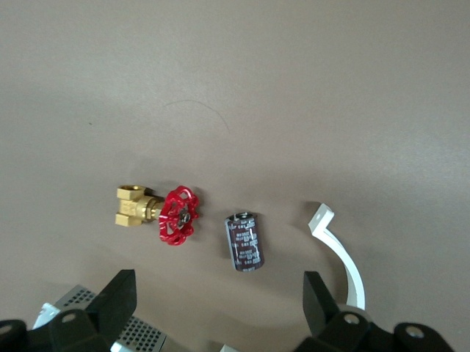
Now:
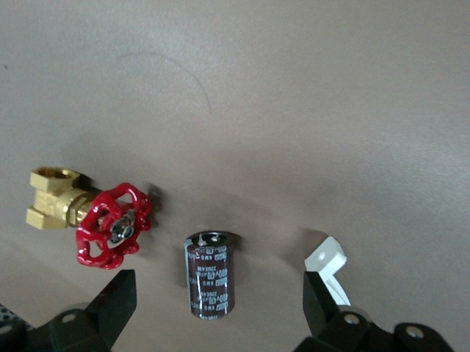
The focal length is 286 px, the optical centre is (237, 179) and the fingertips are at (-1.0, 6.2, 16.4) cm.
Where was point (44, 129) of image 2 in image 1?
[118, 160]
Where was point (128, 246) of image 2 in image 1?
[187, 228]
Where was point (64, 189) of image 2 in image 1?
[140, 196]
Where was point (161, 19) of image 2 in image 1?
[189, 78]
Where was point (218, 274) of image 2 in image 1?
[251, 237]
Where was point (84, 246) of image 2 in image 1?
[164, 227]
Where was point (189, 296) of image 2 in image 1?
[233, 257]
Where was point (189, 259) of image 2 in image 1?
[230, 230]
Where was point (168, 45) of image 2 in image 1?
[196, 94]
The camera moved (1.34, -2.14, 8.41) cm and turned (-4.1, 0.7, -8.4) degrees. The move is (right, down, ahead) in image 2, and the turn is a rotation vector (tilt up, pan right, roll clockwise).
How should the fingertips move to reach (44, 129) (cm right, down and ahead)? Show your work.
Match in image 1: (118, 160)
Lens distortion: small
With the camera's turn undone = (118, 160) rotated by (4.1, -0.7, 8.4) degrees = (118, 121)
Parallax in x = 118 − 44 = 74 px
Pixels from centre = 118 − 237 = -119 px
Depth = (focal length × move right − pixels from centre × move ahead) ÷ parallax = (286 × 1.34 − (-119) × 8.41) ÷ 74 = (383.24 − (-1000.79)) ÷ 74 = 1384.03 ÷ 74 = 18.7 cm
Right of the camera ≈ -12.8 cm
Down from the camera ≈ -3.3 cm
Offset = (right, down, depth) − fingertips = (-12.8, -3.3, 18.7) − (-1.0, 6.2, 16.4) = (-11.8, -9.5, 2.3) cm
Between the fingers? no
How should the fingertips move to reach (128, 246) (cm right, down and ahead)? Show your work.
Match in image 1: (187, 228)
Lens distortion: small
With the camera's turn undone = (187, 228) rotated by (4.1, -0.7, 8.4) degrees = (179, 199)
Parallax in x = 179 − 128 = 51 px
Pixels from centre = 179 − 237 = -58 px
Depth = (focal length × move right − pixels from centre × move ahead) ÷ parallax = (286 × 1.34 − (-58) × 8.41) ÷ 51 = (383.24 − (-487.78)) ÷ 51 = 871.02 ÷ 51 = 17.1 cm
Right of the camera = (x − centre x) × depth ÷ focal length = (128 − 237) × 17.1 ÷ 286 = -6.5 cm
Down from the camera = (y − centre y) × depth ÷ focal length = (246 − 179) × 17.1 ÷ 286 = 4.0 cm
Offset = (right, down, depth) − fingertips = (-6.5, 4.0, 17.1) − (-1.0, 6.2, 16.4) = (-5.5, -2.2, 0.7) cm
Between the fingers? no
